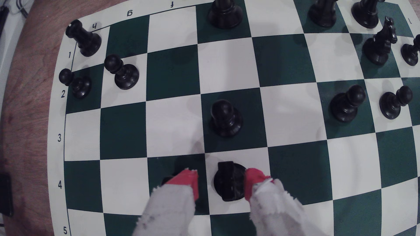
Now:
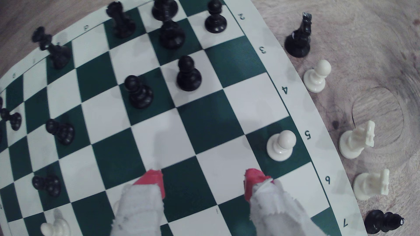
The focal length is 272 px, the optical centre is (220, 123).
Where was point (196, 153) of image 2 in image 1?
[381, 187]
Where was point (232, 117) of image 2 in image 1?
[413, 158]
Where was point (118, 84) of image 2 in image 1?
[315, 81]
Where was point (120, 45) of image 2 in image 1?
[316, 32]
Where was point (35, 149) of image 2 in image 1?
[162, 127]
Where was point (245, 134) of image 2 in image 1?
[417, 177]
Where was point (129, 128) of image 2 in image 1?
[323, 142]
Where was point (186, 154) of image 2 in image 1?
[373, 187]
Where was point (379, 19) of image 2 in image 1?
out of view
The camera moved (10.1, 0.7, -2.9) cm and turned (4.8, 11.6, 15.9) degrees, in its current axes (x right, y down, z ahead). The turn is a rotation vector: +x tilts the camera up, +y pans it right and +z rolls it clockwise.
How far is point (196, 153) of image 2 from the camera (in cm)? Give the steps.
Match in image 1: (381, 187)
Lens distortion: too large to triangulate
Depth by eye ≈ 18.6 cm
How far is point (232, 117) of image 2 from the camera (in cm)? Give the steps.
Match in image 1: (413, 158)
Lens distortion: too large to triangulate
Depth by eye ≈ 19.3 cm
